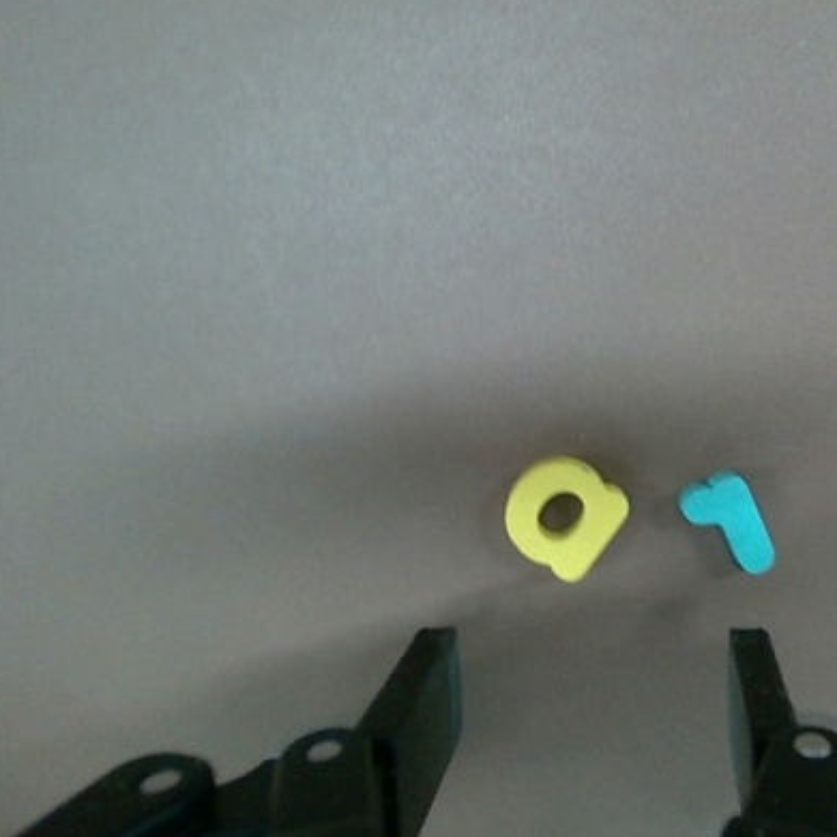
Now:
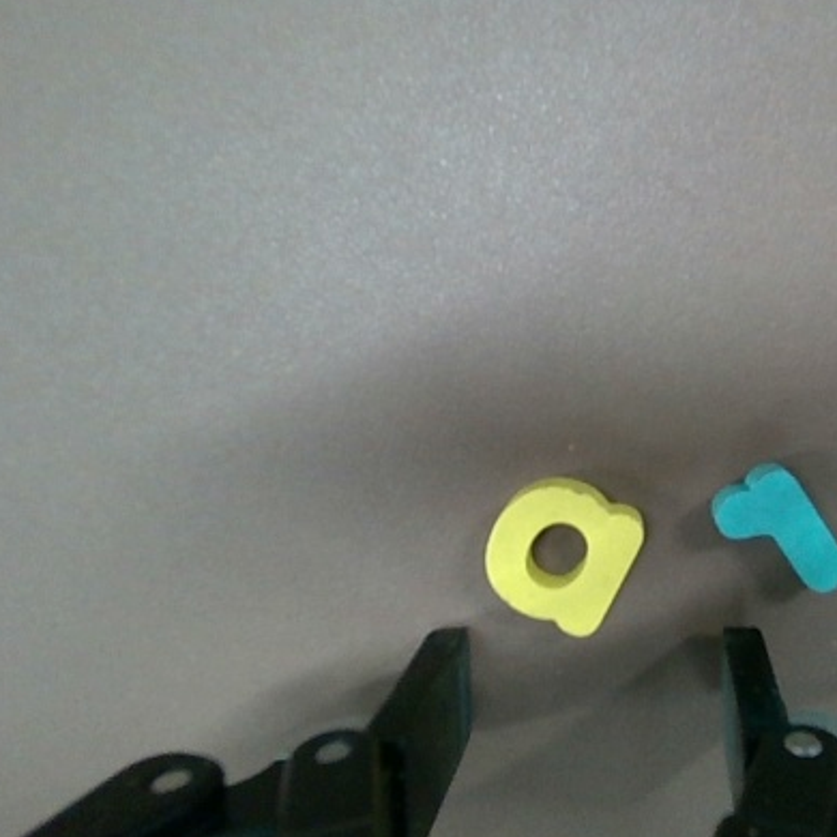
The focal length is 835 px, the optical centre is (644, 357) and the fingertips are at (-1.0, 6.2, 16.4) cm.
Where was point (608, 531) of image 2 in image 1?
[602, 503]
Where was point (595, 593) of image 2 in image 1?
[585, 549]
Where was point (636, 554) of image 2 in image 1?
[620, 524]
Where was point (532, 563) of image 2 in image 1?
[540, 520]
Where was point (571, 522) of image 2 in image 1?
[576, 492]
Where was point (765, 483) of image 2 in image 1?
[723, 486]
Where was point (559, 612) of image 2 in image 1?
[555, 560]
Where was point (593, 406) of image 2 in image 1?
[602, 407]
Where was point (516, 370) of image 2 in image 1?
[548, 370]
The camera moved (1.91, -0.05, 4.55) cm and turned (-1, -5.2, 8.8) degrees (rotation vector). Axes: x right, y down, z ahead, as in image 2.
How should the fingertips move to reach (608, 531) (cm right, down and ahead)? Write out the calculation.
Same point in image 1: (602, 503)
Lens distortion: small
With the camera's turn undone = (602, 503) rotated by (1, 5.2, -8.8) degrees = (699, 487)
Disparity in x = 699 - 608 = 91 px
Pixels from centre = 699 - 644 = 55 px
Depth = (focal length × move right - pixels from centre × move ahead) / disparity = (835 × 1.91 - 55 × 4.55) / 91 = (1594.85 - 250.25) / 91 = 1344.6 / 91 = 14.8 cm
Right of the camera = (x - centre x) × depth / focal length = (608 - 644) × 14.8 / 835 = -0.6 cm
Down from the camera = (y - centre y) × depth / focal length = (531 - 357) × 14.8 / 835 = 3.1 cm
Offset = (right, down, depth) - fingertips = (-0.6, 3.1, 14.8) - (-1.0, 6.2, 16.4) = (0.4, -3.1, -1.6) cm
Between the fingers? no
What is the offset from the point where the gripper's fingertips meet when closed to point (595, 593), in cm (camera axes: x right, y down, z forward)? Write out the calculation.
Same point in image 1: (585, 549)
Lens distortion: small
With the camera's turn undone = (585, 549) rotated by (1, 5.2, -8.8) degrees = (689, 535)
Disparity in x = 689 - 595 = 94 px
Pixels from centre = 689 - 644 = 45 px
Depth = (focal length × move right - pixels from centre × move ahead) / disparity = (835 × 1.91 - 45 × 4.55) / 94 = (1594.85 - 204.75) / 94 = 1390.1 / 94 = 14.8 cm
Right of the camera = (x - centre x) × depth / focal length = (595 - 644) × 14.8 / 835 = -0.9 cm
Down from the camera = (y - centre y) × depth / focal length = (593 - 357) × 14.8 / 835 = 4.2 cm
Offset = (right, down, depth) - fingertips = (-0.9, 4.2, 14.8) - (-1.0, 6.2, 16.4) = (0.1, -2.0, -1.6) cm
Between the fingers? no
